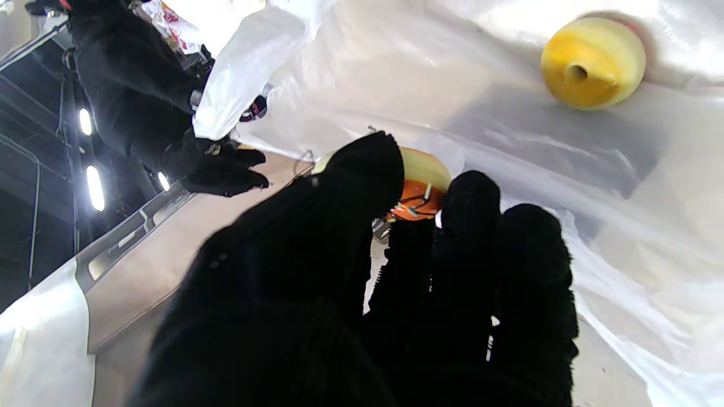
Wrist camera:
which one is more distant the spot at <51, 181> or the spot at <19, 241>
the spot at <51, 181>
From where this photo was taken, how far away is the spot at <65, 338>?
approximately 0.82m
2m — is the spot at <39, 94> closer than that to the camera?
no
